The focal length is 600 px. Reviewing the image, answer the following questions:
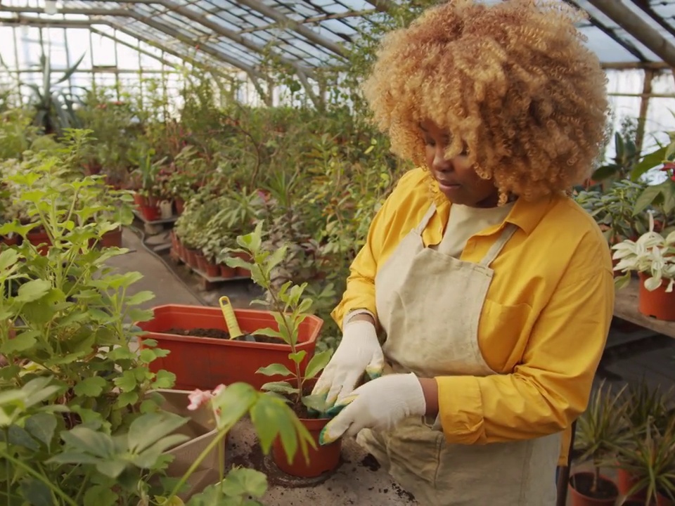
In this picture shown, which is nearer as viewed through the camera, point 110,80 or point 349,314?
point 349,314

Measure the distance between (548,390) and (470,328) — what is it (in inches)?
7.0

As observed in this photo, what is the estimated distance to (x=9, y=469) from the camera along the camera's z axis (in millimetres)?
710

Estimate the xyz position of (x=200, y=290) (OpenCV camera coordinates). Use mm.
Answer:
(-865, 236, 3734)

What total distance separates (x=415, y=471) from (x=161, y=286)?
263 cm

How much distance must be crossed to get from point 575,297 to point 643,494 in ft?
6.26

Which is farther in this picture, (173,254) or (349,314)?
(173,254)

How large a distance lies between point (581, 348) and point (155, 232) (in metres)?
4.42

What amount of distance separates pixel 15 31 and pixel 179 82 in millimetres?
9510

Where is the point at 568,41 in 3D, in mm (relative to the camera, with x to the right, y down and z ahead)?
(409, -377, 1092)

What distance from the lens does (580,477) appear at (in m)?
2.67

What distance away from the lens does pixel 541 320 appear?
1.11 meters

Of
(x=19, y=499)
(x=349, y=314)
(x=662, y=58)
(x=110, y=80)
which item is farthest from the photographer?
(x=110, y=80)

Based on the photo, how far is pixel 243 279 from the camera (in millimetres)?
3792

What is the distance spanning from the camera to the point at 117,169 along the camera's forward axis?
5927 millimetres

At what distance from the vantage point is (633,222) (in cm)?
259

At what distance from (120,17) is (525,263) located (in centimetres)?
1575

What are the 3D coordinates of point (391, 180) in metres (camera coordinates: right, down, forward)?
(0.25, -0.33, 2.79)

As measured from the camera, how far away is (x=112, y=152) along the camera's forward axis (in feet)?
19.5

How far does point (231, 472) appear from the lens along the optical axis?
69 centimetres

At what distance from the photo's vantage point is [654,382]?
3.64 m

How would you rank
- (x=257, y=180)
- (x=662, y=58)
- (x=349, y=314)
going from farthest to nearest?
1. (x=662, y=58)
2. (x=257, y=180)
3. (x=349, y=314)

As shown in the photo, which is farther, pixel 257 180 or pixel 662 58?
pixel 662 58
